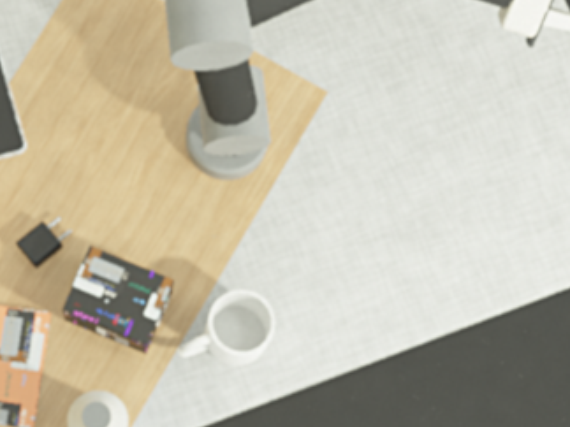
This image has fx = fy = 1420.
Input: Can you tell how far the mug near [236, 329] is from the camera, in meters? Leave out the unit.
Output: 1.59
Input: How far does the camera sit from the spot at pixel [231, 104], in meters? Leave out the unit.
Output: 1.42
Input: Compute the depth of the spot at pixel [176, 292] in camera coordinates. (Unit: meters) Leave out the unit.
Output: 1.60
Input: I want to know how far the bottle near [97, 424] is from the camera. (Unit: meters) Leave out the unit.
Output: 1.40
